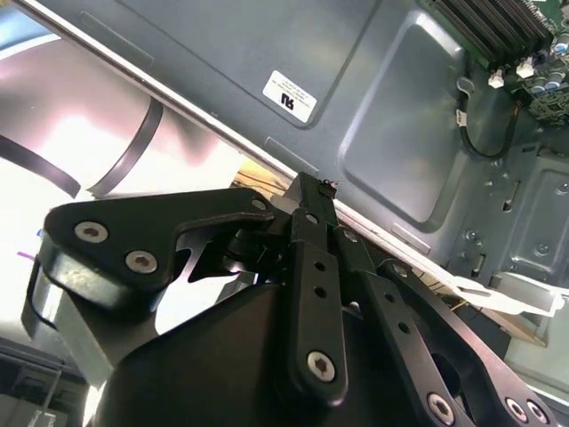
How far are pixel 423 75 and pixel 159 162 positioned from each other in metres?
0.24

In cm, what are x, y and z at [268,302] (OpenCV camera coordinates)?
(-0.3, 2.1, 8.3)

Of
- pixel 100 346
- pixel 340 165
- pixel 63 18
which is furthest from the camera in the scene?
pixel 340 165

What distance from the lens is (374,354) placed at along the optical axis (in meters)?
0.08

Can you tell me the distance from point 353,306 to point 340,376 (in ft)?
0.11

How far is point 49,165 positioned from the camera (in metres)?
0.28

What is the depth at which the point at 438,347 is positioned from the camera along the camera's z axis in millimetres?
95

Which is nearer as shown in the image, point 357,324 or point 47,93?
point 357,324

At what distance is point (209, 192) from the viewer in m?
0.11

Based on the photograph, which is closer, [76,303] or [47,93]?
[76,303]

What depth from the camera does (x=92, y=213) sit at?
78 millimetres

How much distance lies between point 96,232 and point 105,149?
26.6 cm

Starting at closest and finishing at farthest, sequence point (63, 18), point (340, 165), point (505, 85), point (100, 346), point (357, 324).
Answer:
point (100, 346) < point (357, 324) < point (63, 18) < point (340, 165) < point (505, 85)

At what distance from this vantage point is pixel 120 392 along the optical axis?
0.05 metres

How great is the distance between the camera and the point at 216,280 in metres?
0.11

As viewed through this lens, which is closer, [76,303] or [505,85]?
[76,303]

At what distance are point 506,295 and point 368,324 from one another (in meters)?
0.18

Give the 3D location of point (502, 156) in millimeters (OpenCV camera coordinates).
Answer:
(161, -41, 256)

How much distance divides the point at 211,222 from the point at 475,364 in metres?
0.08

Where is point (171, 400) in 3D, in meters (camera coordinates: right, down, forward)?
(-0.018, 0.029, 0.054)

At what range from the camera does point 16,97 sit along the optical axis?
257mm

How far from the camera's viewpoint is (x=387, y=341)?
76mm

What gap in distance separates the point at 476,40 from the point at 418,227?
0.13 metres
